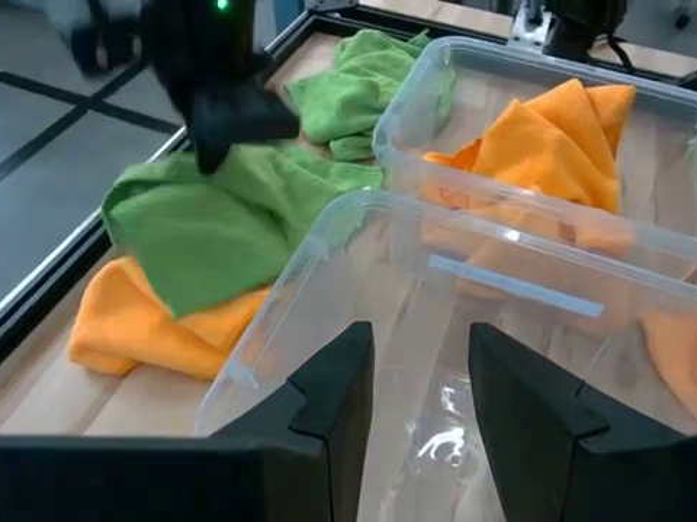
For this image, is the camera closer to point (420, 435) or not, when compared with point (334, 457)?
No.
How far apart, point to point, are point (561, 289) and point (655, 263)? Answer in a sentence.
A string stretched from point (561, 289) to point (655, 263) would measure 68 mm.
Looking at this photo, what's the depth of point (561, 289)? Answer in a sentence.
The depth of point (561, 289) is 280 mm.
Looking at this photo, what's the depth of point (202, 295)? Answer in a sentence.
Point (202, 295) is at a depth of 349 mm.
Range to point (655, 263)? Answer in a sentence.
The camera is separated from point (655, 263) by 286 mm.
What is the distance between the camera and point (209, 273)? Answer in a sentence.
Along the camera's viewing axis, point (209, 273) is 352 mm out.
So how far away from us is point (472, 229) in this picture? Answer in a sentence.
The distance between the camera and point (472, 229) comes out to 277 mm.
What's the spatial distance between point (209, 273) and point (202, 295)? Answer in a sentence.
As the crow flies, point (209, 273) to point (202, 295) is 17 mm.
